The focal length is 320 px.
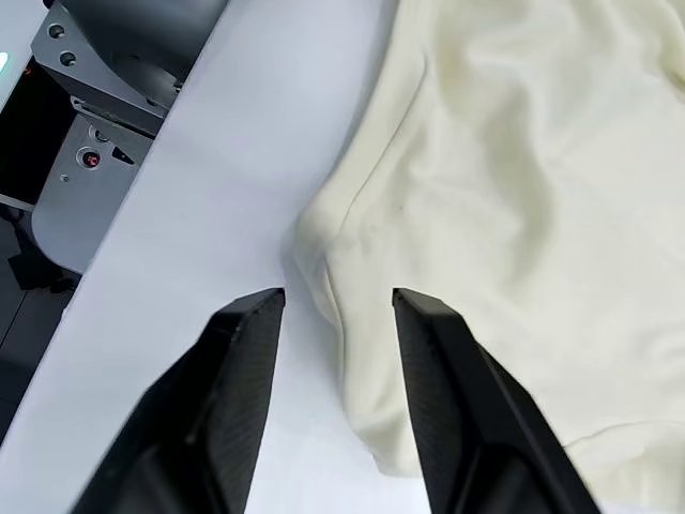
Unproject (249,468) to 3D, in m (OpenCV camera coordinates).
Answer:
(-0.022, 0.046, 0.077)

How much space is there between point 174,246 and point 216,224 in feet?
0.063

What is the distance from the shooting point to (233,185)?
0.141 m

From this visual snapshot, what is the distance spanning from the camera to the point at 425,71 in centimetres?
15.7

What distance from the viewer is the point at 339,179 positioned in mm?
144

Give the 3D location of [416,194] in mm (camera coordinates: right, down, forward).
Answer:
(36, -39, 155)

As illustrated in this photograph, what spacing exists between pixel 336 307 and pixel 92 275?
9.8 cm

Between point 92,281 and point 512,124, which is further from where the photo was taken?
point 512,124

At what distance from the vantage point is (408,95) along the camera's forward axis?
153 millimetres

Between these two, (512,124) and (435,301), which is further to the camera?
(512,124)

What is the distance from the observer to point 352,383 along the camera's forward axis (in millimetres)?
142

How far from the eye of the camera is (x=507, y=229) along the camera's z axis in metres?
0.173

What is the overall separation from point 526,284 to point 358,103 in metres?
0.126

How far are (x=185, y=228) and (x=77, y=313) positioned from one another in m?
0.052

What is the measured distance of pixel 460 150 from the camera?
164mm

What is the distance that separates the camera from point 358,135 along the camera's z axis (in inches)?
5.79

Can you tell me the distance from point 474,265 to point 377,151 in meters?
0.075

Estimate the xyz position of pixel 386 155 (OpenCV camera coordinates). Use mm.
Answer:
(21, -56, 151)

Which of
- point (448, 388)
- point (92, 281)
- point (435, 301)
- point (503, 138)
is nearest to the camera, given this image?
point (448, 388)

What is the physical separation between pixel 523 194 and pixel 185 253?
170mm

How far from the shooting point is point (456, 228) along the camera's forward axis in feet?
0.534

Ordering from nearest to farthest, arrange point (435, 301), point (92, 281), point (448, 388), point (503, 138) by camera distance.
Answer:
1. point (448, 388)
2. point (435, 301)
3. point (92, 281)
4. point (503, 138)

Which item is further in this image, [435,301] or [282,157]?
[282,157]
